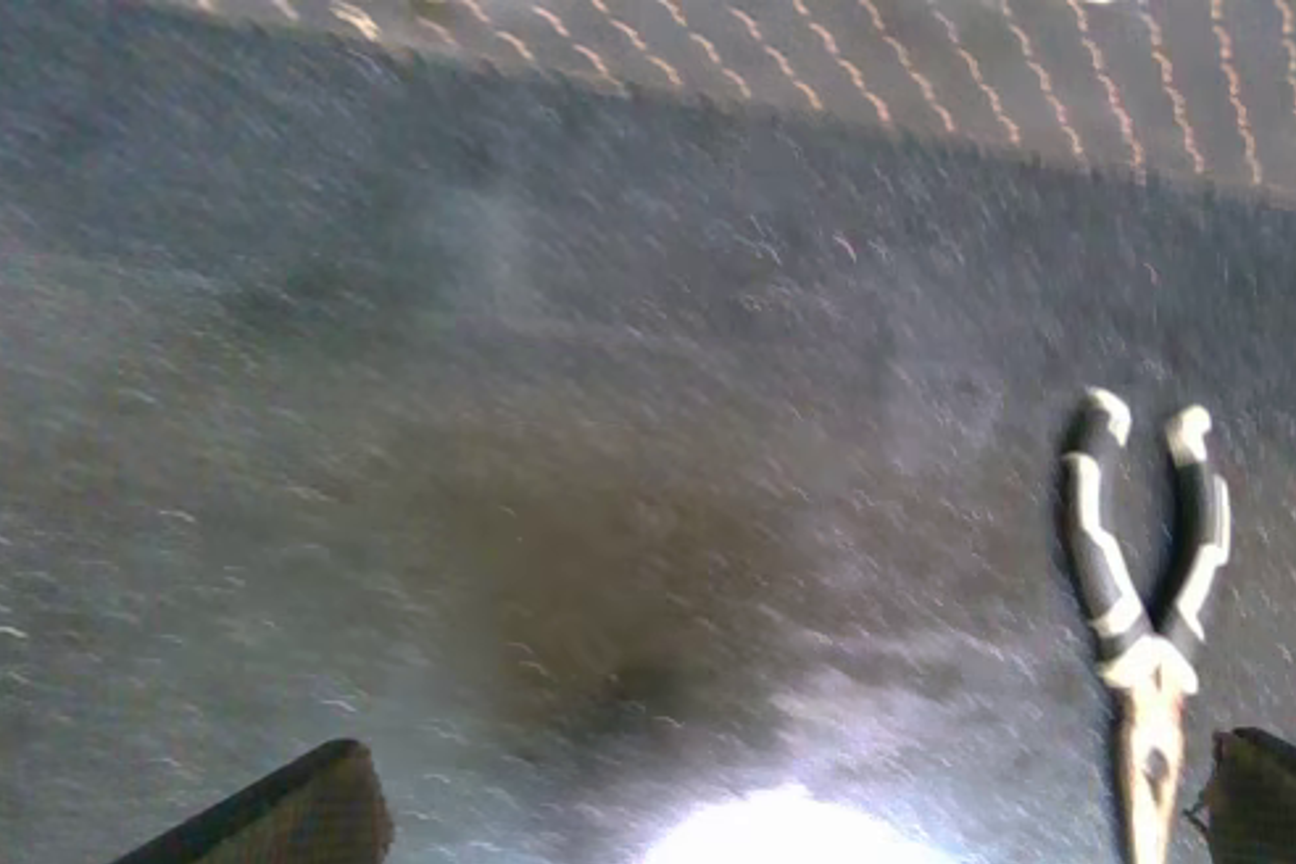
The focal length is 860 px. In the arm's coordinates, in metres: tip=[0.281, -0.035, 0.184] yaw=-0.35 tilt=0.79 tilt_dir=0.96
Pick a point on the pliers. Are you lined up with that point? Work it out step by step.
Pliers: at (1147, 654)
Spot straight below the gripper: (664, 752)
Offset right in the image ≈ 0.156 m
Offset up in the image ≈ 0.034 m
Image right, in the arm's axes = (cos(yaw), sin(yaw)) = (cos(-0.35), sin(-0.35)) = (0.939, -0.343)
Image up, in the arm's axes = (-sin(yaw), cos(yaw)) = (0.343, 0.939)
Move = offset right * image right + offset up * image up = 0.156 * (0.939, -0.343) + 0.034 * (0.343, 0.939) = (0.158, -0.022) m
New position = tip + move = (0.281, -0.035) + (0.158, -0.022) = (0.439, -0.057) m
Distance to move = sqrt(0.158^2 + (-0.022)^2) = 0.160 m
Lined up (within 0.02 m)? 0.160 >= 0.02, so no
